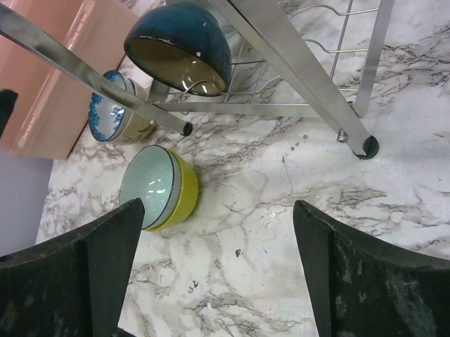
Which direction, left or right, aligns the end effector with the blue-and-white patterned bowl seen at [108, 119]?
Left
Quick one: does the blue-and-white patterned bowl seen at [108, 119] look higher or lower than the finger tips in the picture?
Higher
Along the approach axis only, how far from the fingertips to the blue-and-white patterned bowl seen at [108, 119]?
28.8 centimetres
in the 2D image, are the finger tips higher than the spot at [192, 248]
Yes
